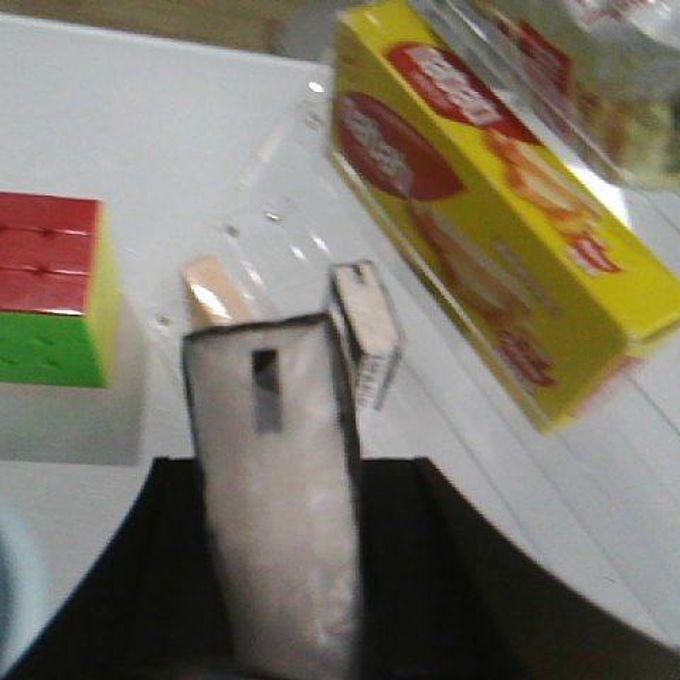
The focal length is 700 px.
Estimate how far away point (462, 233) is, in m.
0.320
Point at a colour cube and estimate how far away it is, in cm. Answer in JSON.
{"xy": [23, 301], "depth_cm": 40.1}
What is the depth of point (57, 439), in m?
0.456
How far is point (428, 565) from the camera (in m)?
0.094
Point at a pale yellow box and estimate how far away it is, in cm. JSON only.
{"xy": [561, 298], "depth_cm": 28.1}
